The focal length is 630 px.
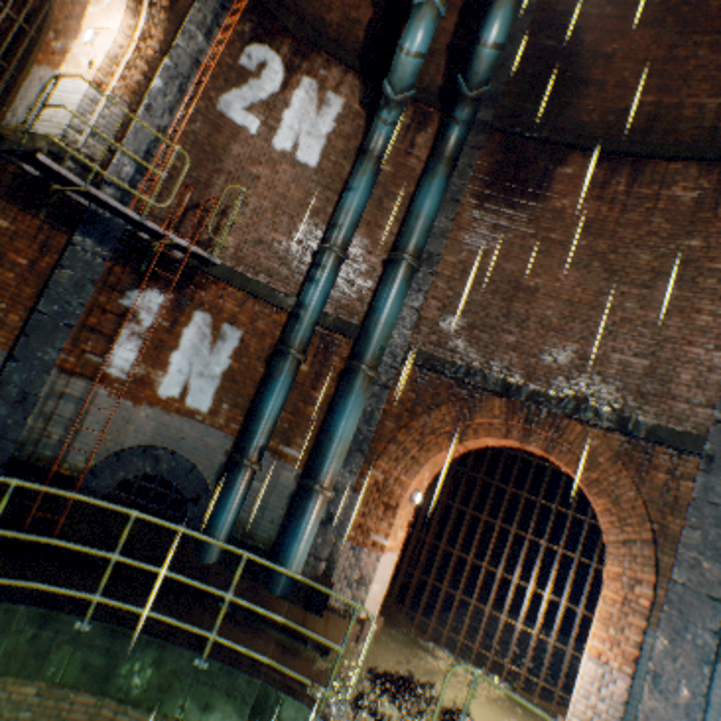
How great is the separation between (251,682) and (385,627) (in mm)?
5483

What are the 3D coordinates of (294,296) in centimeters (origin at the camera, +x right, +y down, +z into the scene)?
(-126, -124, 1157)

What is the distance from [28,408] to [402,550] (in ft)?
28.8

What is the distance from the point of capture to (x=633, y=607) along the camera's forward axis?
382 inches

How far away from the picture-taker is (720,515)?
9.35 meters

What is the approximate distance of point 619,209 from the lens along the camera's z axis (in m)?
11.6

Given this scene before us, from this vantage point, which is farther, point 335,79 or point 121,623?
point 335,79

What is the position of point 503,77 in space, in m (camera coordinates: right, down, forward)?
(2.83, -5.71, 12.32)

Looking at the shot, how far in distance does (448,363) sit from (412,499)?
246 centimetres

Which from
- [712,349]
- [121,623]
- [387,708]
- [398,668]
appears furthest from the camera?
[398,668]

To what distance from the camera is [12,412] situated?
9.22 m

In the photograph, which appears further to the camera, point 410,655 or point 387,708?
point 410,655

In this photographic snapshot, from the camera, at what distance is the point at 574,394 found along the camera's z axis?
435 inches

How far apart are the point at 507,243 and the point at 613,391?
322 cm

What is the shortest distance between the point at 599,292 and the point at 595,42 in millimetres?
5165

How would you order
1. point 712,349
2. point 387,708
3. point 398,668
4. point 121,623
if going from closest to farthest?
1. point 121,623
2. point 387,708
3. point 712,349
4. point 398,668

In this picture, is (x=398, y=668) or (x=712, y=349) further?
(x=398, y=668)

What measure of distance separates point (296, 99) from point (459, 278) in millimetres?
4636

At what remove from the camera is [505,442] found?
37.9 feet

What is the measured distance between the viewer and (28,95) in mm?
10718

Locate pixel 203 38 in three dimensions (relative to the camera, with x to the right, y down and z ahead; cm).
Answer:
(-273, -563, 1014)

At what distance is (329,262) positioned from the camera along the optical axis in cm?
1118

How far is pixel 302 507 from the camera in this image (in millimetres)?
10826
